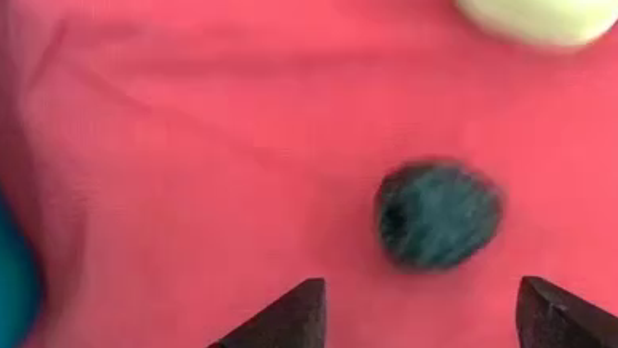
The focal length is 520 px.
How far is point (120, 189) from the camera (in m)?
0.117
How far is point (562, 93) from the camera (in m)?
0.124
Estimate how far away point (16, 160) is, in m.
0.116
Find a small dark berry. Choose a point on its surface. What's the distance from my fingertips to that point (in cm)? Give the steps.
Where the fingertips would meet: pixel (408, 300), depth ≈ 11.0 cm
Small dark berry: pixel (439, 201), depth ≈ 10.8 cm
Ahead = object depth - fingertip depth = 10.8 - 11.0 = -0.2 cm
Right of the fingertips ≈ 0.6 cm
Down from the fingertips ≈ -2.1 cm
Distance = sqrt(ahead^2 + right^2 + down^2) = sqrt((-0.2)^2 + 0.6^2 + (-2.1)^2) = 2.2 cm
